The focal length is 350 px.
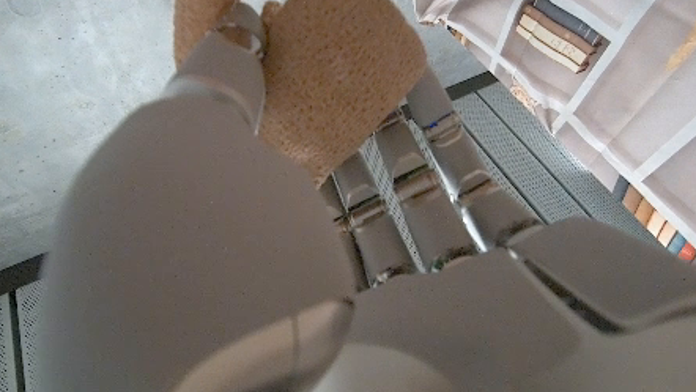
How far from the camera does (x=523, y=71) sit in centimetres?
72.5

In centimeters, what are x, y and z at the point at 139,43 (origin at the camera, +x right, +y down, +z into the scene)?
(-49.6, -33.4, 81.6)

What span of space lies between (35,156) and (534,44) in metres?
1.195

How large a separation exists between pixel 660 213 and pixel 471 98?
1.210m

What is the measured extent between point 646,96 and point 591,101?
0.086 m

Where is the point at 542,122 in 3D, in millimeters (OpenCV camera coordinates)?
(400, -141, 727)

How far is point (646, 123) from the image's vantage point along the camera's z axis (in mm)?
564

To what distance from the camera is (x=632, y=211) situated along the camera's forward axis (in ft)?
2.066

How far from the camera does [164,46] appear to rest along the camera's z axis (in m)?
0.853

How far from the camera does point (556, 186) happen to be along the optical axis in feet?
4.916

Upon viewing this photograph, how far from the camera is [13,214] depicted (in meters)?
0.975

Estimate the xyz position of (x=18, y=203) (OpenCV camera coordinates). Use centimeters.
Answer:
(-91.2, 1.9, 95.7)

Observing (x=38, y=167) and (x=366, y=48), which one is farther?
(x=38, y=167)

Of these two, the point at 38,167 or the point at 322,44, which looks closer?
the point at 322,44

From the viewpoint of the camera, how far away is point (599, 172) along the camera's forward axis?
661 mm

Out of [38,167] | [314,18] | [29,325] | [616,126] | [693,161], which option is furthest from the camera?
[29,325]

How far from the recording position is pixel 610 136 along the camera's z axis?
24.44 inches

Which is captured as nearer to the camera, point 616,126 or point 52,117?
point 616,126

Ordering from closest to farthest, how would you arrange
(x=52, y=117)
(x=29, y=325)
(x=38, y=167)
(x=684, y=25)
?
(x=684, y=25) → (x=52, y=117) → (x=38, y=167) → (x=29, y=325)

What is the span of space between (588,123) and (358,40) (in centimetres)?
69.1

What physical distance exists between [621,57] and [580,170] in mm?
1130

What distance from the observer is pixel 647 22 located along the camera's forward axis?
1.699ft

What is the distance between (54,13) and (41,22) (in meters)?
0.031
